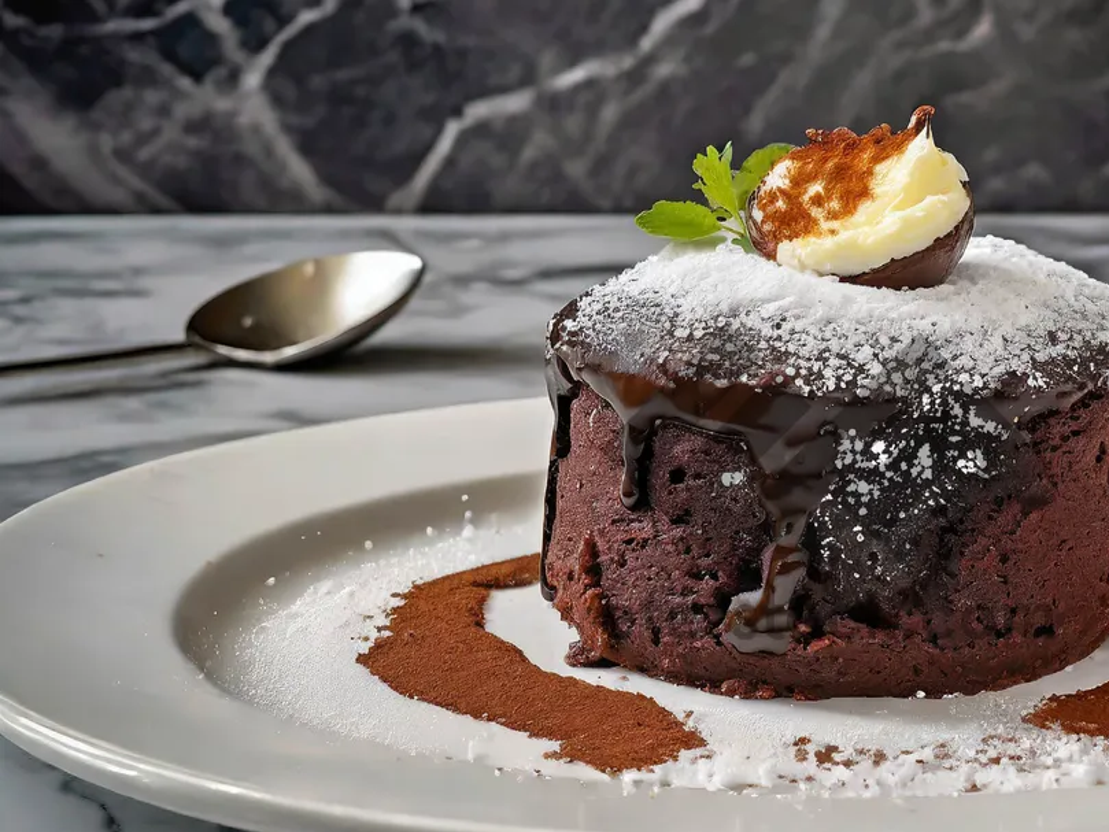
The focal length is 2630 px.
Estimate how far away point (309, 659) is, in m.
0.359
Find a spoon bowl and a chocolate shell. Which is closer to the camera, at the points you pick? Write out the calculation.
Spoon bowl: at (306, 307), depth ≈ 52.7 cm
Chocolate shell: at (899, 266), depth ≈ 35.0 cm
Depths: 35.0 < 52.7
Closer: chocolate shell
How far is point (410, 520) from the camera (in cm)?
41.4
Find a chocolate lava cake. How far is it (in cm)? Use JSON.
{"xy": [845, 474], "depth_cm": 34.2}
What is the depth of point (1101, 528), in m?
0.366
